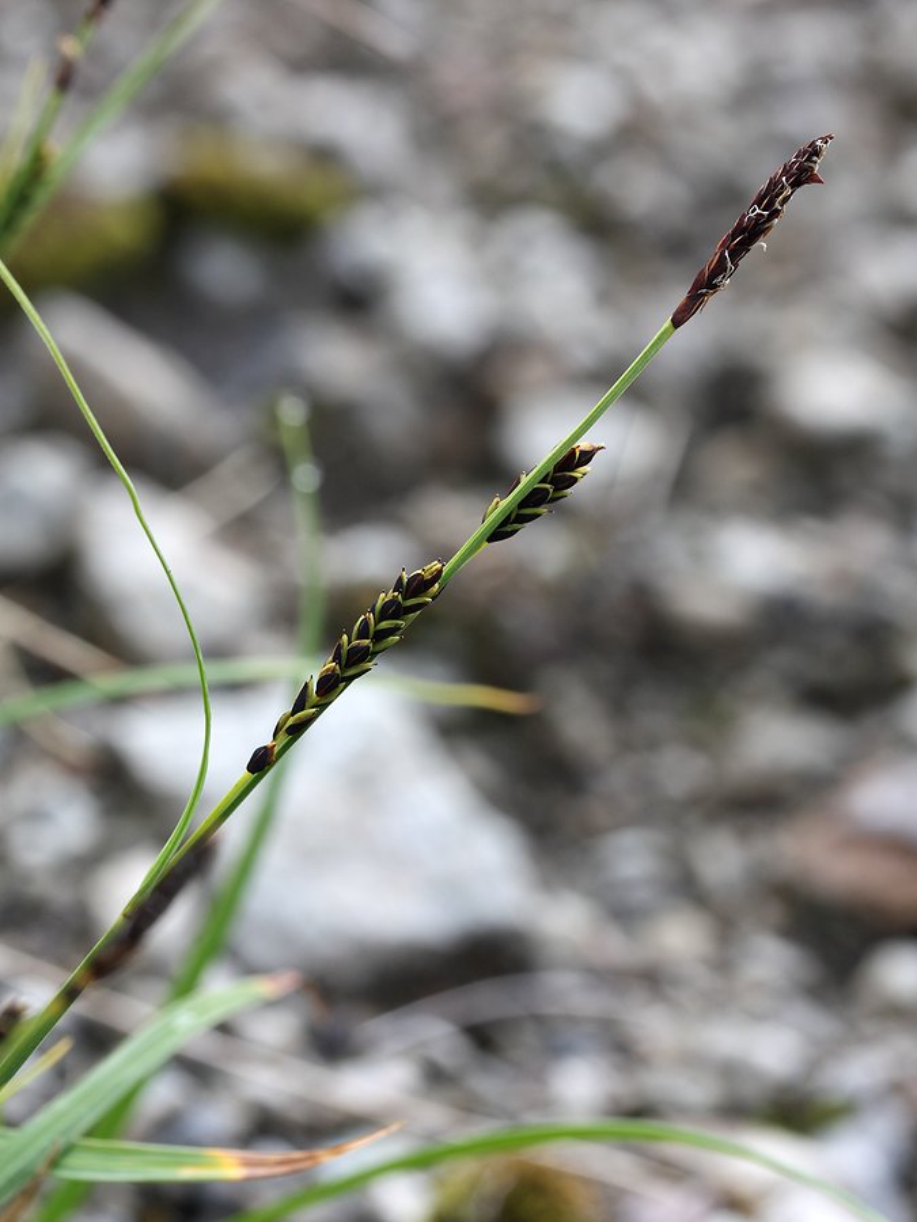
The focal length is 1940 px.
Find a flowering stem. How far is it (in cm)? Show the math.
Position in the image: (553, 455)
Edge pixels: (439, 583), (673, 327)
Apparent span = √((673 - 439)² + (583 - 327)²) = 347 px
Actual span ≈ 2.4 cm
Depth = focal length · actual span / apparent span = 1940 · 2.4 / 347 = 13.4 cm
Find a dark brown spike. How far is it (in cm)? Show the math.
Position in the image: (753, 226)
Edge pixels: (673, 326), (829, 133)
Apparent span = √((829 - 673)² + (326 - 133)²) = 248 px
Actual span ≈ 1.7 cm
Depth = focal length · actual span / apparent span = 1940 · 1.7 / 248 = 13.3 cm
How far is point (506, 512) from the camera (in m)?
0.13
